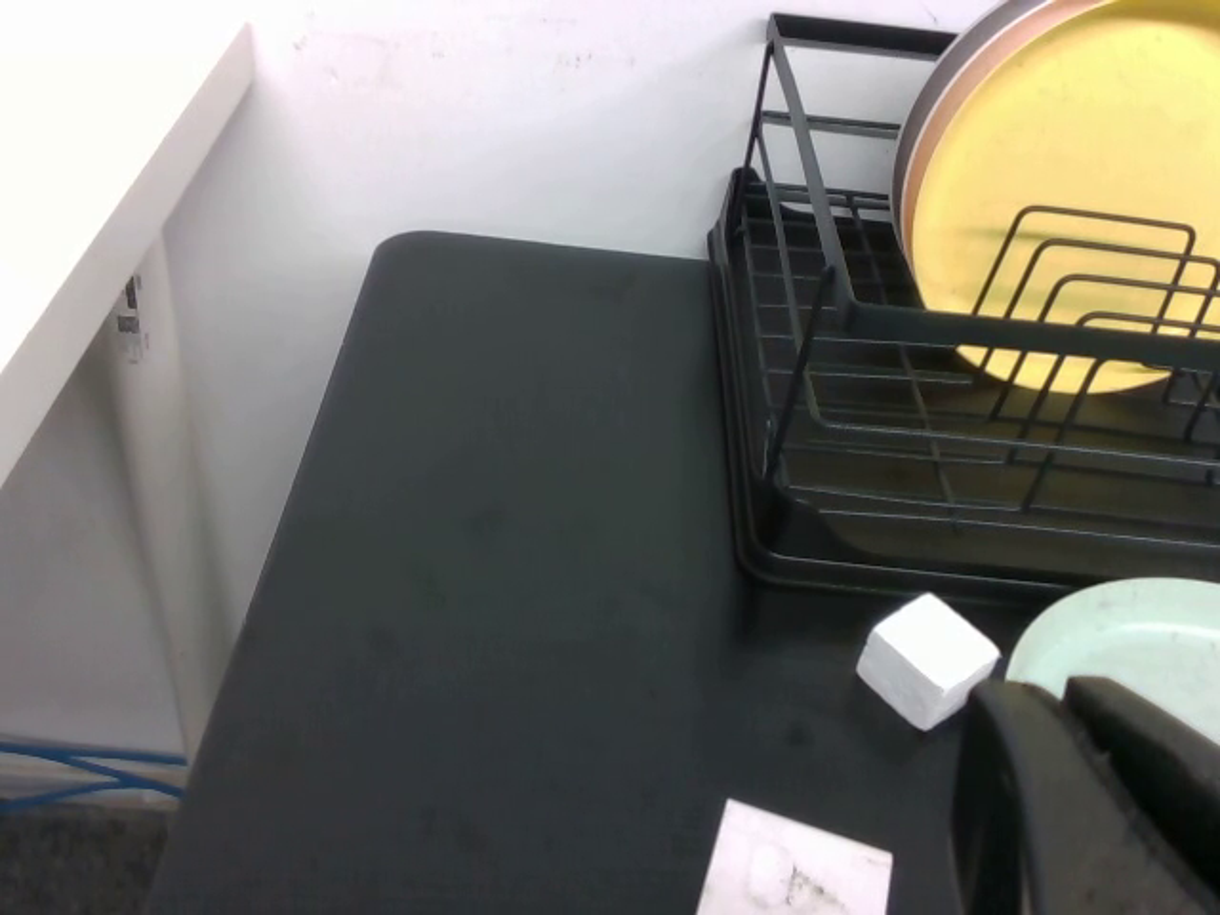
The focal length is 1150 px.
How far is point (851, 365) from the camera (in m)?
0.608
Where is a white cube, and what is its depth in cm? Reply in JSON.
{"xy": [925, 656], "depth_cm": 43.1}
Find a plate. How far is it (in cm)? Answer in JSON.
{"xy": [1146, 633], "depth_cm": 47.3}
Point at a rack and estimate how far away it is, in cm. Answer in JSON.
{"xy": [891, 467], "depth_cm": 53.2}
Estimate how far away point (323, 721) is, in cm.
41.0
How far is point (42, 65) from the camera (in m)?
0.594
